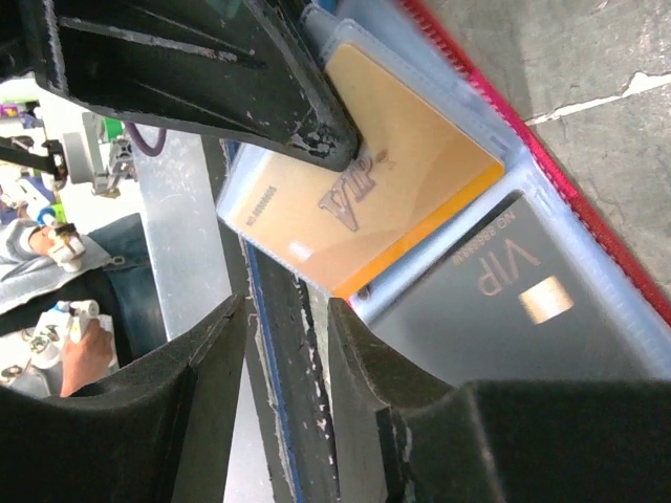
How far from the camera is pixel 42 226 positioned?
3.033 feet

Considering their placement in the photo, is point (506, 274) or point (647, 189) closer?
point (647, 189)

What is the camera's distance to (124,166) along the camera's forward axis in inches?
27.45

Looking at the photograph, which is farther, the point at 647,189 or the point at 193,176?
the point at 193,176

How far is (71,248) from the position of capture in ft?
3.01

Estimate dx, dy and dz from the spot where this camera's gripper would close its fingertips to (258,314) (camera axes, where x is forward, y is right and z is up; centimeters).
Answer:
(15.9, -3.6, -2.5)

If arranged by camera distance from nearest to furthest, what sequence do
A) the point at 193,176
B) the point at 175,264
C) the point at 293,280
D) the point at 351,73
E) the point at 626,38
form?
the point at 626,38, the point at 351,73, the point at 293,280, the point at 193,176, the point at 175,264

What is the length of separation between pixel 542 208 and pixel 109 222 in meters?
1.13

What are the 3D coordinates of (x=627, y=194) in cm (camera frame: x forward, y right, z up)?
(10.3, 6.3, 1.2)

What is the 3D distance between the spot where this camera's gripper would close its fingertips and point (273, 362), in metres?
0.17

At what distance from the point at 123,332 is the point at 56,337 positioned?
140mm

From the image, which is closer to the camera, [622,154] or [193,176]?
[622,154]

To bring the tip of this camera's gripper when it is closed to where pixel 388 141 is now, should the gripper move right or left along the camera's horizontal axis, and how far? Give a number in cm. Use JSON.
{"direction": "right", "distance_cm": 3.1}

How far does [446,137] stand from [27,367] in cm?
92.9

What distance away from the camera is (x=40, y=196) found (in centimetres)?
94.7

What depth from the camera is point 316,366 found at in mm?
257

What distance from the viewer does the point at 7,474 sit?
3.4 centimetres

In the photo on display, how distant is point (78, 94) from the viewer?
0.378ft

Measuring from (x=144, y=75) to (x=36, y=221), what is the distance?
1.01m

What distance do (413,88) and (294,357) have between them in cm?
19.9

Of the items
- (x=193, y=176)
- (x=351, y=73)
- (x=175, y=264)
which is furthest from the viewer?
(x=175, y=264)

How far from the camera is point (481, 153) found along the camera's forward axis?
0.12m

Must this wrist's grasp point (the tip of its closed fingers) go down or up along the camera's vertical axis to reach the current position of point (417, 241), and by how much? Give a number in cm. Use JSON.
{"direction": "up", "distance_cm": 2.1}

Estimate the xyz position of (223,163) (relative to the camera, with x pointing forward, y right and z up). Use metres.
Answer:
(0.307, -0.077, 0.060)

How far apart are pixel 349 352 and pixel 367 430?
41 mm

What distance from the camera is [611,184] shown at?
4.14 inches

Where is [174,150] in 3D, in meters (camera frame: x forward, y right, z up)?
(0.433, -0.158, 0.099)
